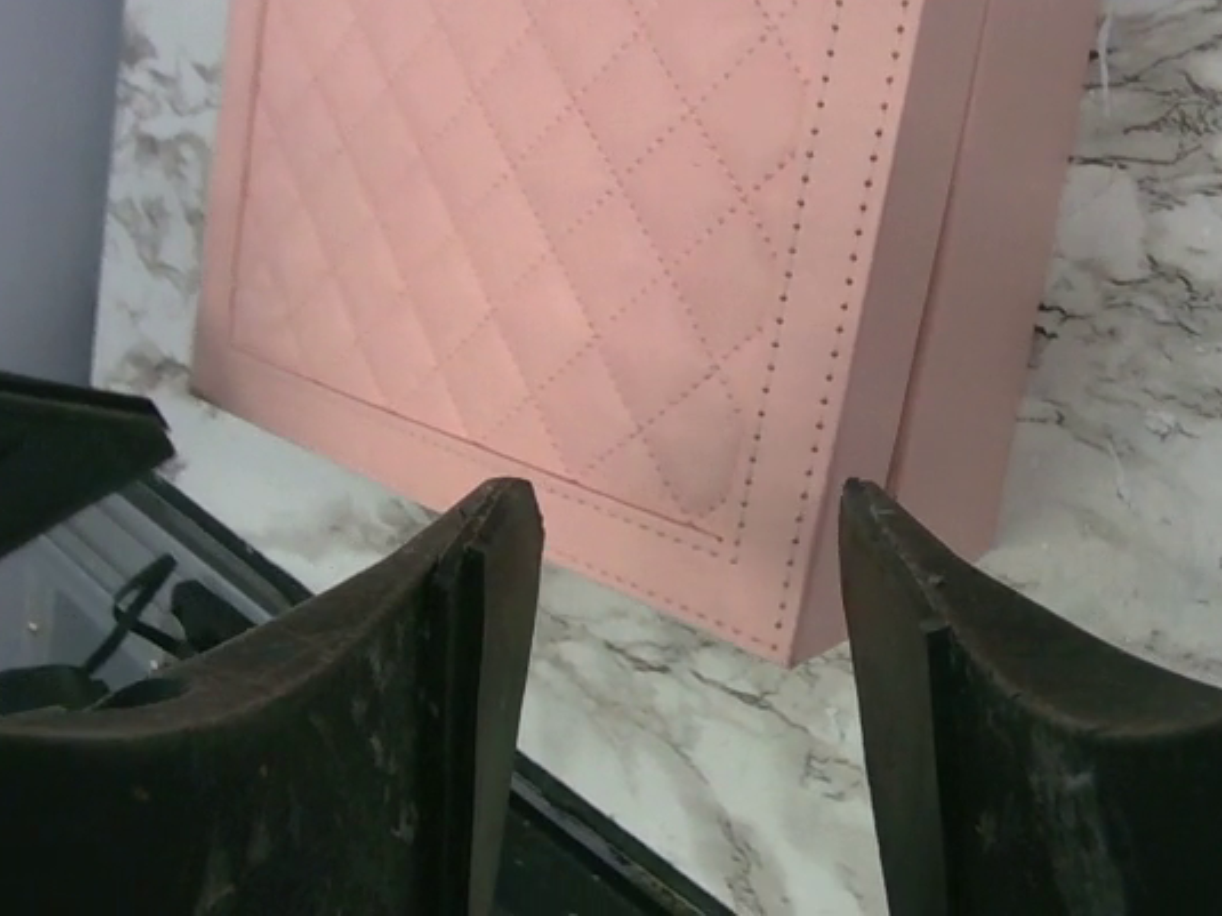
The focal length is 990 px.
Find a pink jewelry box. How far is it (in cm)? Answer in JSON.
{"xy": [656, 65], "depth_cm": 20.5}
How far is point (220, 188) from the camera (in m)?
0.299
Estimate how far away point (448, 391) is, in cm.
24.2
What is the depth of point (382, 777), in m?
0.081
